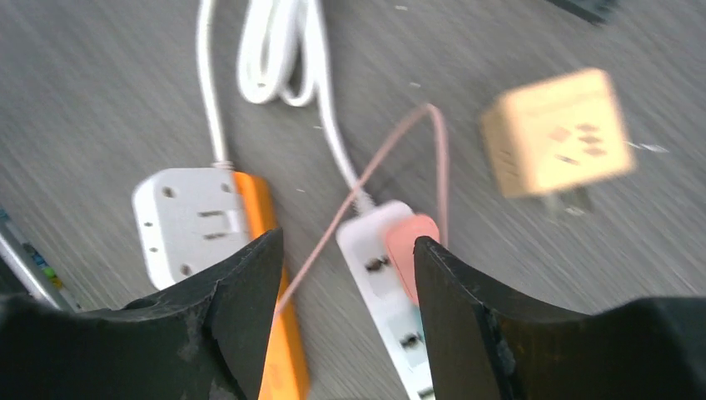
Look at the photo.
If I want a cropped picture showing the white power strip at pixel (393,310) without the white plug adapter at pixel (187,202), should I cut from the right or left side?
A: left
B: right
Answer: A
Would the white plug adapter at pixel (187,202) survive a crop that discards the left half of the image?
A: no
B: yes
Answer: A
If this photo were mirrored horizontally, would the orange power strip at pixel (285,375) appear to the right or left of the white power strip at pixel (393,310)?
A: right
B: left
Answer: A
